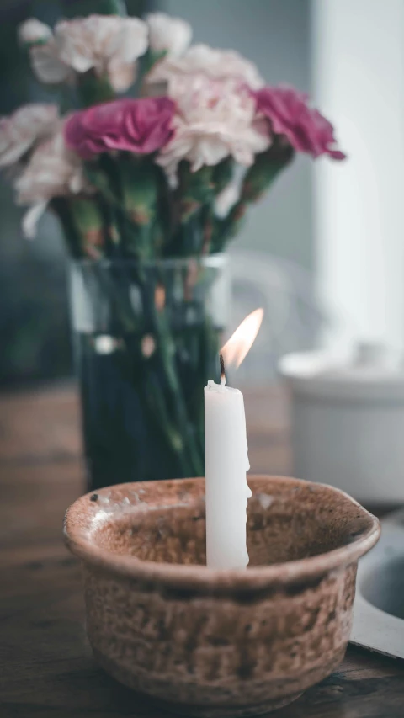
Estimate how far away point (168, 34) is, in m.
0.656
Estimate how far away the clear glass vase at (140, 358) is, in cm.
63.0
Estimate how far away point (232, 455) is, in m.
0.357
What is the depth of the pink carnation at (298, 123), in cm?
61.6
